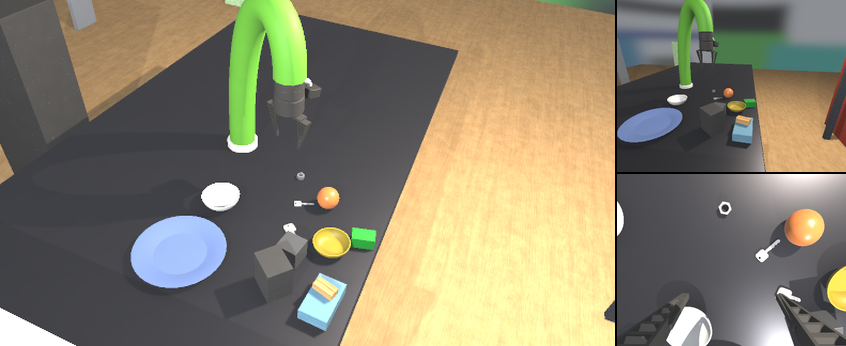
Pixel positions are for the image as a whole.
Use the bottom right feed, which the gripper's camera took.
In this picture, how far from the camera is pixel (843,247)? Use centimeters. Approximately 27.9 centimeters.
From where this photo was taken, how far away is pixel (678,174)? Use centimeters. Depth: 25.9 centimeters.
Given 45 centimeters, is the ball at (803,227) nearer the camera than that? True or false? True
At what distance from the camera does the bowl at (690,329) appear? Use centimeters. Around 32.5 centimeters.
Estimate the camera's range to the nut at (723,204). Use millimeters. Somewhere near 258 millimeters.
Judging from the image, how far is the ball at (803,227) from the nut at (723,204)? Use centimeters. That's roughly 13.0 centimeters.
